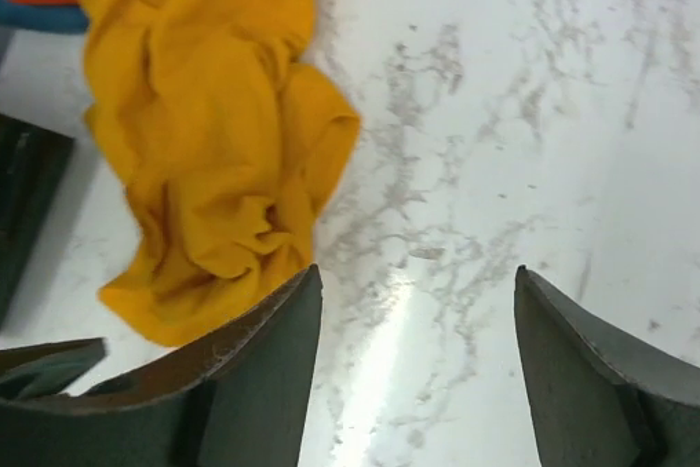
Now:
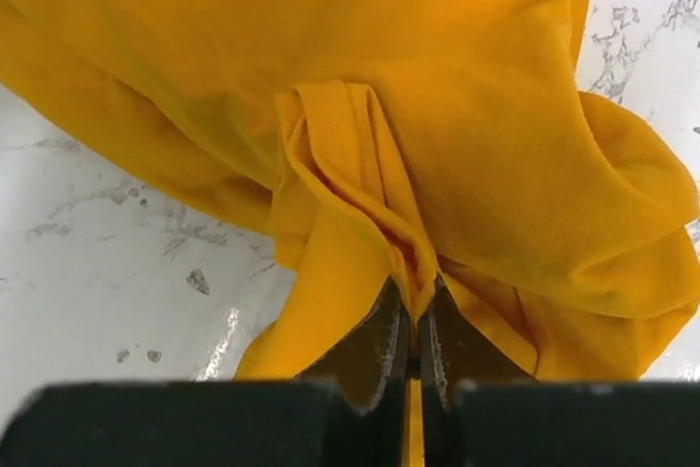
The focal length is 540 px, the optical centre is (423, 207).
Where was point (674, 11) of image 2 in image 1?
[482, 132]
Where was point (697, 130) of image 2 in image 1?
[502, 195]
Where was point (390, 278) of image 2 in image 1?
moved
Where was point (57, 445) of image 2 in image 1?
on the gripper
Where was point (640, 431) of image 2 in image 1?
on the gripper
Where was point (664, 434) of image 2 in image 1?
on the gripper
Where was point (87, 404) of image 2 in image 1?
on the gripper
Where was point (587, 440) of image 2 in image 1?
on the gripper
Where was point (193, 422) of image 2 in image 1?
on the gripper
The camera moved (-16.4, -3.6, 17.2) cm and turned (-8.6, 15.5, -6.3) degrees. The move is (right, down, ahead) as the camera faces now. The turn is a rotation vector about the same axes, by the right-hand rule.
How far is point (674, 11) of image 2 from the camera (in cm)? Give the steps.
Same point in image 1: (482, 132)
Lens distortion: small
Corrected for the turn = (482, 132) rotated by (8.6, -15.5, 6.3) degrees = (347, 45)
Disparity in x = 347 - 674 = -327 px
Pixels from centre = 347 - 423 = -76 px
Depth = (focal length × move right - pixels from centre × move ahead) / disparity = (540 × (-16.4) - (-76) × 17.2) / (-327) = (-8856 - (-1307.2)) / (-327) = -7548.8 / (-327) = 23.1 cm
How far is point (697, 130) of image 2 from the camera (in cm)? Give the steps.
Same point in image 1: (502, 195)
Lens distortion: small
Corrected for the turn = (502, 195) rotated by (8.6, -15.5, 6.3) degrees = (360, 114)
Disparity in x = 360 - 697 = -337 px
Pixels from centre = 360 - 423 = -63 px
Depth = (focal length × move right - pixels from centre × move ahead) / disparity = (540 × (-16.4) - (-63) × 17.2) / (-337) = (-8856 - (-1083.6)) / (-337) = -7772.4 / (-337) = 23.1 cm
